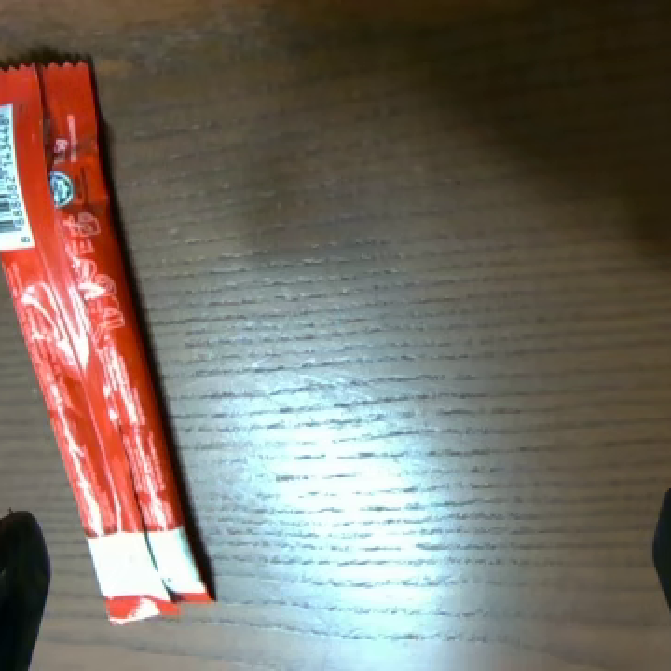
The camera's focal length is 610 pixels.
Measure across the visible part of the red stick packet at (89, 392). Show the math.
Actual span ≈ 15.3 cm
Edge pixels: (16, 68), (141, 617)
Span in the image = sqrt((141 - 16)^2 + (617 - 68)^2) = 563 px
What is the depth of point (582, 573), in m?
0.167
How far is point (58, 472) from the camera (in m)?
0.177
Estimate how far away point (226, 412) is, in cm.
16.4
